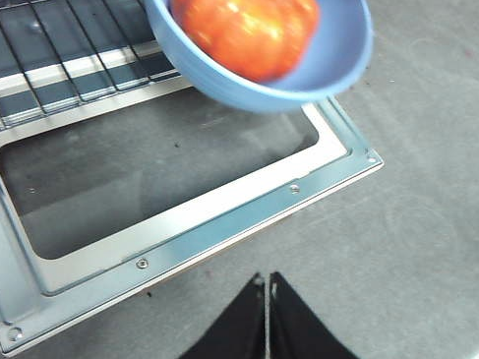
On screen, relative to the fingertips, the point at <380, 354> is lower.
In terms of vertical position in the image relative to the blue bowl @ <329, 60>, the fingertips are further down.
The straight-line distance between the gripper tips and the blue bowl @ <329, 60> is 202mm.
